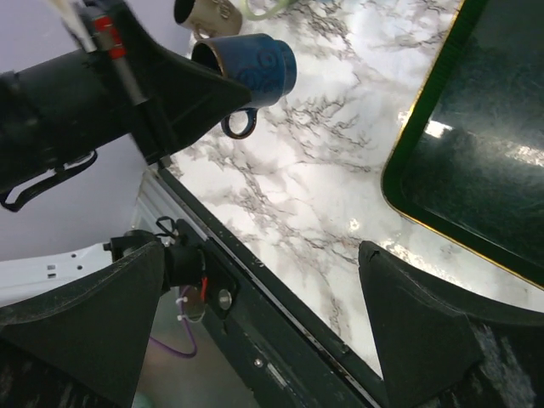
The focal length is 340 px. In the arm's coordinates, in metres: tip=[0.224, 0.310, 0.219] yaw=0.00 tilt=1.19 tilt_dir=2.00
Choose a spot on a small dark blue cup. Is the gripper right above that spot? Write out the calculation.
Small dark blue cup: at (259, 61)
Spot straight below the gripper: (434, 249)
Gap right in the image ≈ -0.082 m
Gap up in the image ≈ 0.157 m
Image right, in the arm's axes = (cos(yaw), sin(yaw)) = (cos(0.00), sin(0.00)) = (1.000, 0.000)
Image up, in the arm's axes = (-sin(yaw), cos(yaw)) = (0.000, 1.000)
Move = gap right × image right + gap up × image up = -0.082 × (1.000, 0.000) + 0.157 × (0.000, 1.000) = (-0.082, 0.157) m
Goal = tip + move = (0.224, 0.310) + (-0.082, 0.157) = (0.142, 0.467) m
Length of the move = √((-0.082)² + 0.157²) = 0.177 m
Lined up (within 0.02 m)? 0.177 ≥ 0.02, so no
